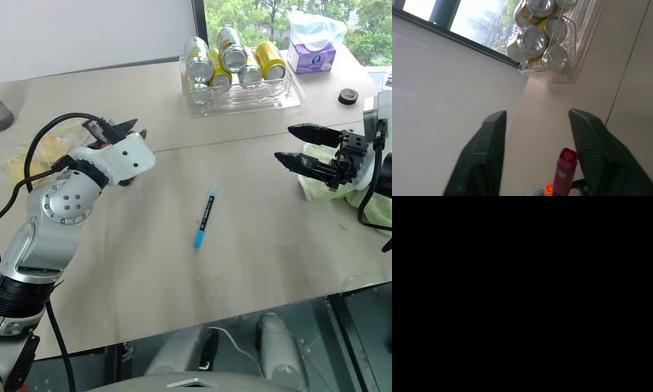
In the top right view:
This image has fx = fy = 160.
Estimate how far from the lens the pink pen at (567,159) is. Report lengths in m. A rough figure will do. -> 0.09m
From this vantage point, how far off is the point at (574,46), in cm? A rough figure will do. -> 30cm
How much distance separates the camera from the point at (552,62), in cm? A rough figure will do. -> 29cm
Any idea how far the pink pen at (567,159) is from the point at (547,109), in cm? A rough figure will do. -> 27cm
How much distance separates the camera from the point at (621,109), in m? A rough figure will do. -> 0.20m
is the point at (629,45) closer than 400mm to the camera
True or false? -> true
